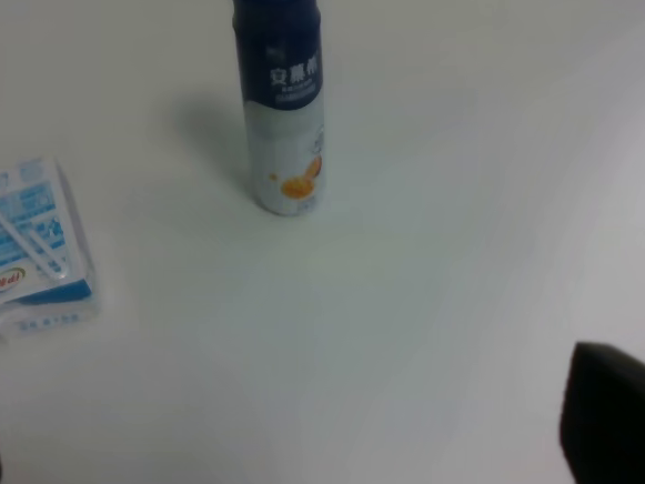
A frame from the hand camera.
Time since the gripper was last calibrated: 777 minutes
Prompt: What depth does the camera see the carton at (26, 250) at? No need to be exact. Use a full sentence.
Response: Measured from the camera, the carton at (26, 250) is 406 millimeters away.

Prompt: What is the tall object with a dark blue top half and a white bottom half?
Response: A drink bottle

Prompt: nearer the camera? point (410, 413) or point (112, 123)
Use a full sentence.
Response: Of point (410, 413) and point (112, 123), the shallower in depth is point (410, 413).

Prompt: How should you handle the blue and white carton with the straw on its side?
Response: Grip it gently by its sides so that it isn't crushed and the straw isn't knocked off.

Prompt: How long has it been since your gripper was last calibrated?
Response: It has been 777 minutes since my gripper was last calibrated.

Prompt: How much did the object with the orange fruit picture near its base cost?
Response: I can't tell what it cost from this photo.

